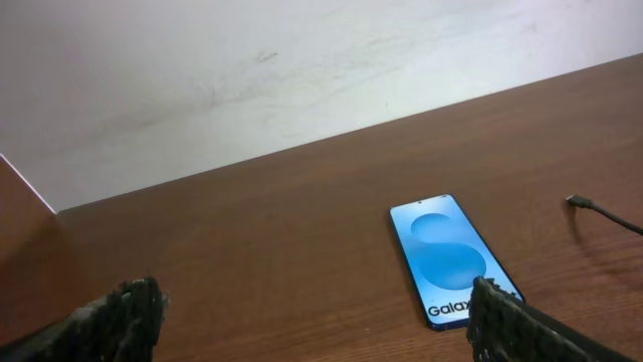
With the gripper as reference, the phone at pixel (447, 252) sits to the right.
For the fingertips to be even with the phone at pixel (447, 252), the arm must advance 18cm.
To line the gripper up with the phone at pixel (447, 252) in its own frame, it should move 12cm right and 12cm down.
